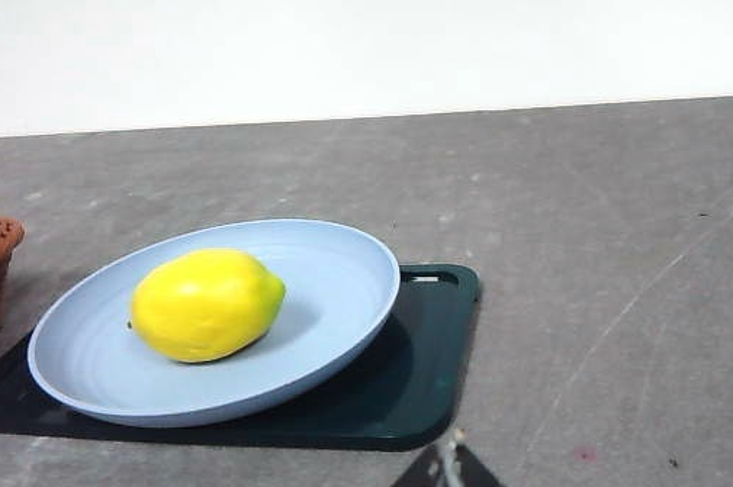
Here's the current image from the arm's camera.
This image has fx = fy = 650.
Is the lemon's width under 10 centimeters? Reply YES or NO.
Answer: YES.
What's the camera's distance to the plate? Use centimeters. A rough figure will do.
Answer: About 36 centimeters.
